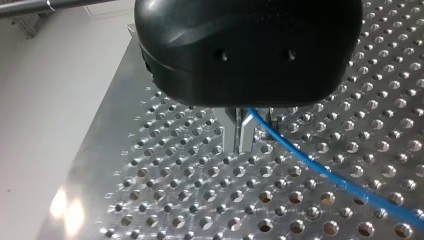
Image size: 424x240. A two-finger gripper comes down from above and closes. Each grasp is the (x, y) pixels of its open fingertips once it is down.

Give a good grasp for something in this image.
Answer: [[269, 110], [284, 180]]

